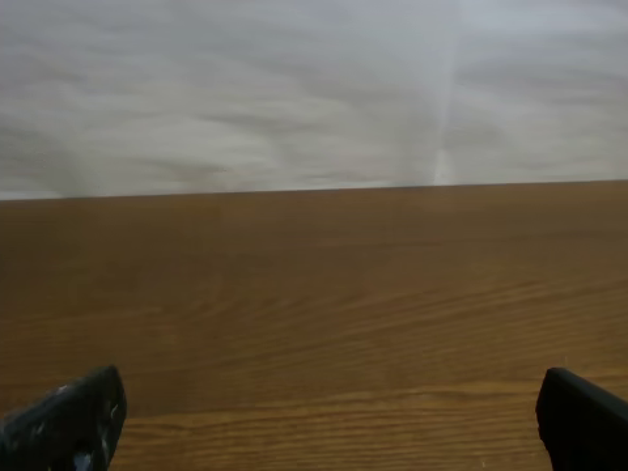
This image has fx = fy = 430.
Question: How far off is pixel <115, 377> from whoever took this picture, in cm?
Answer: 9.9 centimetres.

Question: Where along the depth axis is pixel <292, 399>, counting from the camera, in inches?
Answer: 12.1 inches.

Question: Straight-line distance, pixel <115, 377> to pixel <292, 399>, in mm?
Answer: 228 millimetres.

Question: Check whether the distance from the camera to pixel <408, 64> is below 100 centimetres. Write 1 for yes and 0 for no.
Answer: 1

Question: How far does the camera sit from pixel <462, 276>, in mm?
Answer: 445 millimetres.

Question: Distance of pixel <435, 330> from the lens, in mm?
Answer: 372 millimetres.

